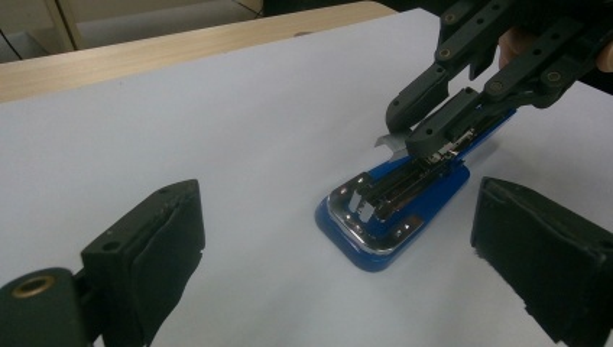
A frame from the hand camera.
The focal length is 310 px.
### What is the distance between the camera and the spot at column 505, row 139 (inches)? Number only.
12.4

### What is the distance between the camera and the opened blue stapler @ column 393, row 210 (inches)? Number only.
7.5

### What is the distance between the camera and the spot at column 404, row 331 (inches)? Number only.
6.6

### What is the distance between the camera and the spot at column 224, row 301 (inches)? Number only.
6.4

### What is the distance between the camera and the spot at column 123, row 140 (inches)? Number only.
8.9

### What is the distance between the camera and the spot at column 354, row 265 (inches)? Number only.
7.5

